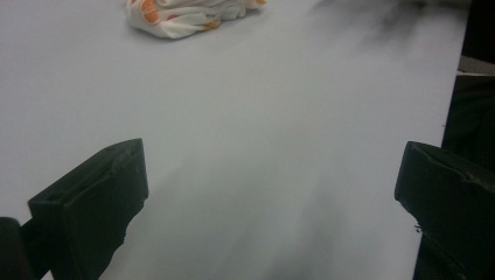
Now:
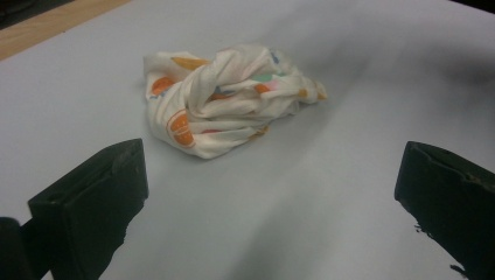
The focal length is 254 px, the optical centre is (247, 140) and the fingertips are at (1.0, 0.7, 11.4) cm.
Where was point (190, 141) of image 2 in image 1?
[156, 18]
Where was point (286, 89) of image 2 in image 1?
out of view
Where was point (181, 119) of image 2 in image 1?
[149, 1]
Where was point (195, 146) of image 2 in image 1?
[160, 24]
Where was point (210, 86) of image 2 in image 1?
out of view
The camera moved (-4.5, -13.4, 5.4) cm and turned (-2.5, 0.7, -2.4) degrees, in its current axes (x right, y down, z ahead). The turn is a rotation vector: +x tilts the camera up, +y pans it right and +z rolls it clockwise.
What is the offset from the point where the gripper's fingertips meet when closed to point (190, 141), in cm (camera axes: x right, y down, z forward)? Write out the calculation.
In image 1: (156, 18)
Lens distortion: small
With the camera's turn undone = (156, 18) rotated by (2.5, -0.7, 2.4) degrees = (156, 0)
Parallax in y = 0 - 141 = -141 px
Pixels from centre = 0 - 140 = -140 px
Depth = (focal length * move down - pixels from centre * move ahead) / parallax = (254 * (-13.4) - (-140) * 5.4) / (-141) = (-3403.6 - (-756)) / (-141) = -2647.6 / (-141) = 18.8 cm
Right of the camera = (x - centre x) * depth / focal length = (190 - 247) * 18.8 / 254 = -4.2 cm
Down from the camera = (y - centre y) * depth / focal length = (141 - 140) * 18.8 / 254 = 0.1 cm
Offset = (right, down, depth) - fingertips = (-4.2, 0.1, 18.8) - (1.0, 0.7, 11.4) = (-5.2, -0.6, 7.4) cm
Would closing now pinch that exact spot? no
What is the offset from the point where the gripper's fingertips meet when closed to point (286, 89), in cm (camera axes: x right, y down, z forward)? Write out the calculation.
In image 1: out of view, so can't triangulate
Estimated depth ≈ 17.9 cm
Right of the camera = (x - centre x) * depth / focal length = (286 - 247) * 17.9 / 254 = 2.7 cm
Down from the camera = (y - centre y) * depth / focal length = (89 - 140) * 17.9 / 254 = -3.6 cm
Offset = (right, down, depth) - fingertips = (2.7, -3.6, 17.9) - (1.0, 0.7, 11.4) = (1.7, -4.3, 6.5) cm
Would closing now pinch that exact spot? no
